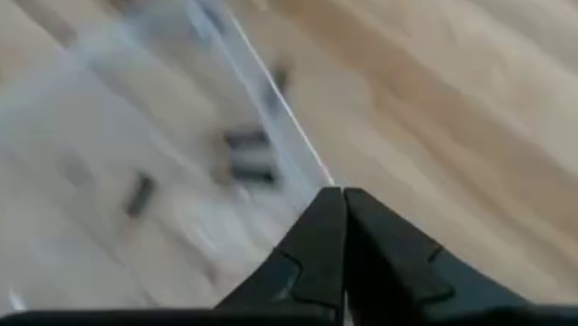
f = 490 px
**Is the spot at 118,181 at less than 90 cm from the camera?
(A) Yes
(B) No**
A

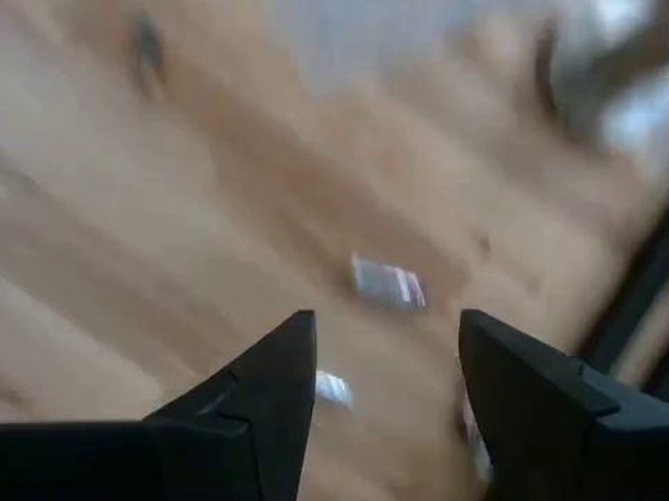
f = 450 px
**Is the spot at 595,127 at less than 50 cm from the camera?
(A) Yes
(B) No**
A

